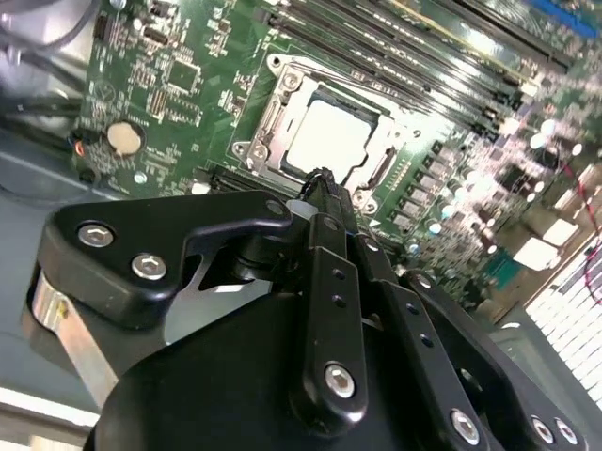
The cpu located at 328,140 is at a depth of 22.3 cm.
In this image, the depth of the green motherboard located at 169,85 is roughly 21.8 cm.
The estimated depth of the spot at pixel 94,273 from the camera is 6.8 cm.
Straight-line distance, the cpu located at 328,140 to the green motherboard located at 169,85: 9.9 cm.
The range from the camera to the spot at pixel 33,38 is 21.9 cm.
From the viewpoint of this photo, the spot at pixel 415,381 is 7.4 cm away.
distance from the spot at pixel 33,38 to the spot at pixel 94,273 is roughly 22.7 cm
